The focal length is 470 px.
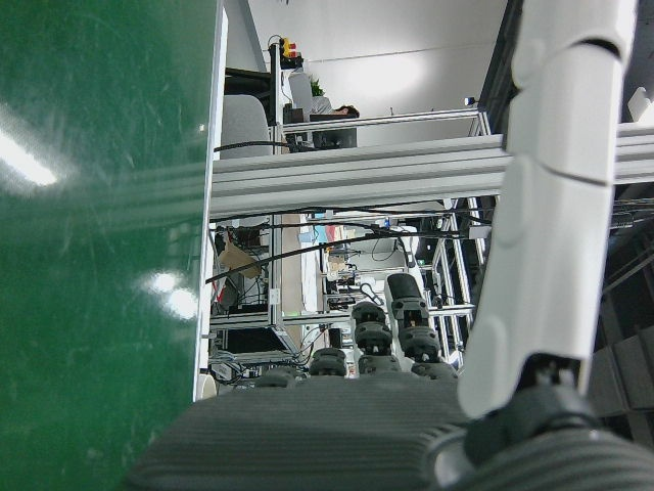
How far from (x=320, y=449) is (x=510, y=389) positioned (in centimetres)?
3.1

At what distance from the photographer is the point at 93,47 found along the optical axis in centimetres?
19.8

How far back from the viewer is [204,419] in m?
0.086

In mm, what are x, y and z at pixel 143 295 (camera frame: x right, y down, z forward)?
(-91, 23, 235)

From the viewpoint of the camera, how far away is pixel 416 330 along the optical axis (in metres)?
0.216

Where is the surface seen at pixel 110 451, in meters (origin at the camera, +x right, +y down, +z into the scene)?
(-0.089, 0.083, 0.194)

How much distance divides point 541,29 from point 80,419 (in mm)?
186

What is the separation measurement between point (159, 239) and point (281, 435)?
0.670ft

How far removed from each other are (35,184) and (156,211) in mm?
104

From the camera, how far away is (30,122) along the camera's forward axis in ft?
0.507

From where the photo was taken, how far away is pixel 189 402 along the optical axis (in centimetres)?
29.5

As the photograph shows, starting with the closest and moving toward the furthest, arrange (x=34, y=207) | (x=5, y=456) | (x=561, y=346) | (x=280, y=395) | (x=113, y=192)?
1. (x=561, y=346)
2. (x=280, y=395)
3. (x=5, y=456)
4. (x=34, y=207)
5. (x=113, y=192)

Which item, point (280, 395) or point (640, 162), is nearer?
point (280, 395)

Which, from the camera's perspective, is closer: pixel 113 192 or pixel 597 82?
pixel 597 82

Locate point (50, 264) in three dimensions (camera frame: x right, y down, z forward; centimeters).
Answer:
(-9.5, 0.5, 16.1)

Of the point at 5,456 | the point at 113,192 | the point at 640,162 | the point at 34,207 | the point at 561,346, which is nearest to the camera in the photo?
the point at 561,346

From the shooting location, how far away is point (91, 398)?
0.596ft

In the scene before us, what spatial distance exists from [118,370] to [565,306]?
191mm

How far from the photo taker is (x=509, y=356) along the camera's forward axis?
68 millimetres

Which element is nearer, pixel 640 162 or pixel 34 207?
pixel 34 207

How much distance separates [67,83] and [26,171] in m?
0.046

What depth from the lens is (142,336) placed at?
0.232 meters

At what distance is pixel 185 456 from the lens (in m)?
0.076
